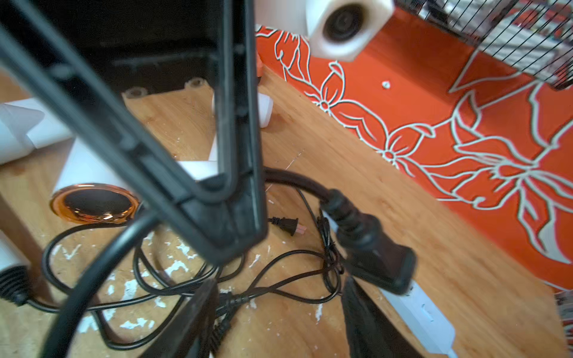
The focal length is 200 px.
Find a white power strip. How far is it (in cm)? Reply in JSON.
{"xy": [425, 312], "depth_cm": 27.5}
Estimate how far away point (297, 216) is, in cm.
34.2
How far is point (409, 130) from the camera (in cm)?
52.2
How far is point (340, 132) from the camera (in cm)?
55.9
